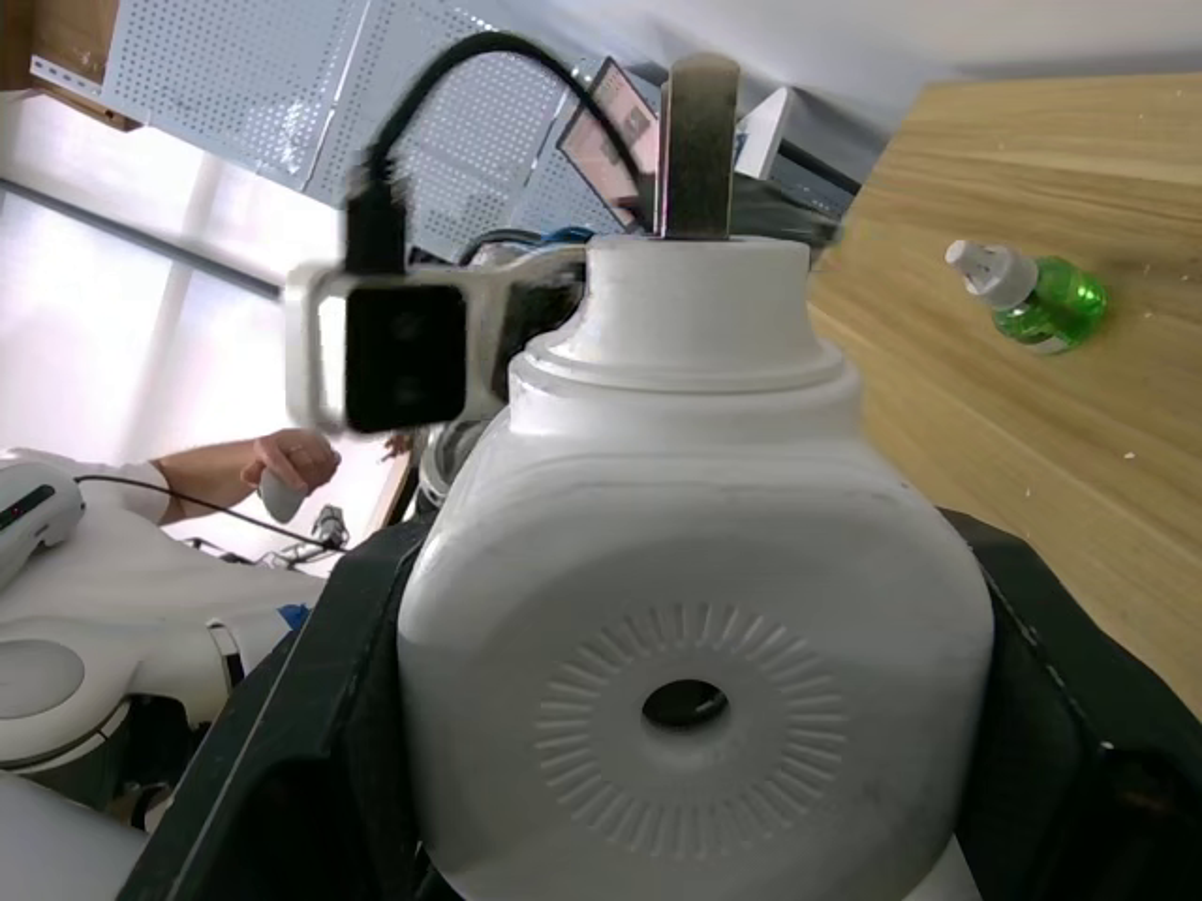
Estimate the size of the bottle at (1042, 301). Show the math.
Physical span ≈ 8.5 cm
Edge pixels: (949, 251), (1093, 329)
Span in the image = √((1093 − 949)² + (329 − 251)²) = 164 px
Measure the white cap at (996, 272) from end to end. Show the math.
Physical span ≈ 4.7 cm
Edge pixels: (952, 243), (1028, 294)
Span in the image = √((1028 − 952)² + (294 − 243)²) = 92 px
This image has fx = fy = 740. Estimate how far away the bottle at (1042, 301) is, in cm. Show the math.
Depth = focal length × physical span ÷ span in the image = 740 × 8.5 ÷ 164 = 38.4 cm
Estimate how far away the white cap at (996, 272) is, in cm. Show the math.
Depth = focal length × physical span ÷ span in the image = 740 × 4.7 ÷ 92 = 37.8 cm
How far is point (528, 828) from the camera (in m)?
0.073
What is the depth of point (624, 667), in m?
0.068
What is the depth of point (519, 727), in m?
0.069
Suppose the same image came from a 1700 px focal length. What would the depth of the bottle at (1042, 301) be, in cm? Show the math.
Depth = focal length × physical span ÷ span in the image = 1700 × 8.5 ÷ 164 = 88.1 cm
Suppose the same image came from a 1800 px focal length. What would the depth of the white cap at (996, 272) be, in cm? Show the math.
Depth = focal length × physical span ÷ span in the image = 1800 × 4.7 ÷ 92 = 92.0 cm
